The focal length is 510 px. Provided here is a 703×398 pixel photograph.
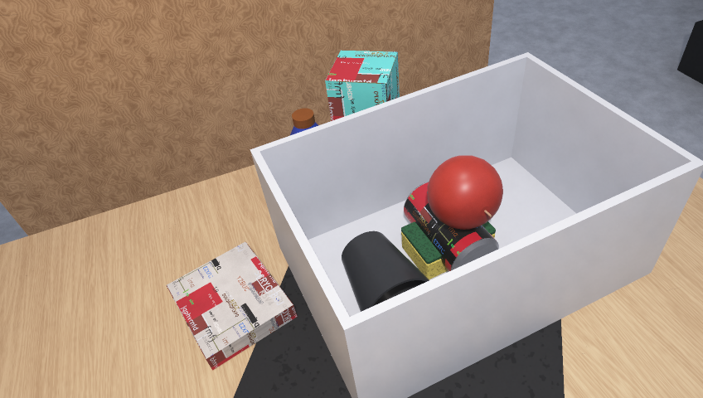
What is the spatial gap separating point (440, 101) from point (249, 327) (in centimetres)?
35.6

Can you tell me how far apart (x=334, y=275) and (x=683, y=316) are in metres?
0.397

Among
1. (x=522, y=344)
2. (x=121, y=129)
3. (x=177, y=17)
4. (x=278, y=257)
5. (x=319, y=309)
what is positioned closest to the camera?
(x=319, y=309)

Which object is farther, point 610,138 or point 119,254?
point 119,254

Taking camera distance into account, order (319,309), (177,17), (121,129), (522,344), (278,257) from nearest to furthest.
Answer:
1. (319,309)
2. (522,344)
3. (278,257)
4. (177,17)
5. (121,129)

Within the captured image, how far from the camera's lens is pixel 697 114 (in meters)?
1.810

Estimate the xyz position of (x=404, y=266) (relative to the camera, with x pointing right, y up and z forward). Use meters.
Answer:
(0.057, -0.072, 0.541)

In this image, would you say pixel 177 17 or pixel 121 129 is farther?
pixel 121 129

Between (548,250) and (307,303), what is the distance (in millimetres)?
291

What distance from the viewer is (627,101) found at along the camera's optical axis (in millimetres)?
1903

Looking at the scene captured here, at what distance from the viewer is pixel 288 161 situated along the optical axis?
0.591 m

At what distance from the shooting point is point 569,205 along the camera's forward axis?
68.1 cm

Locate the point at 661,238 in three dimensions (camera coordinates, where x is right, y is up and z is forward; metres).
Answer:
(0.337, -0.043, 0.549)

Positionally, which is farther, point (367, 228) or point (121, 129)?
point (121, 129)

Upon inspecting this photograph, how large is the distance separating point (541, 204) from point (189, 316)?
0.477 m

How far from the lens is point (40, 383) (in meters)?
0.578

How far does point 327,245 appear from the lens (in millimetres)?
678

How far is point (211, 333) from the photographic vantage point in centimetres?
56.9

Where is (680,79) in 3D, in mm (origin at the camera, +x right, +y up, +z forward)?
(1279, 466, 1971)

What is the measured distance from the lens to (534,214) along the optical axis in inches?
26.77

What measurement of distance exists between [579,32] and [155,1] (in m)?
2.057

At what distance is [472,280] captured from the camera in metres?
0.430

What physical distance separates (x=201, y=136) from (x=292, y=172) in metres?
0.468
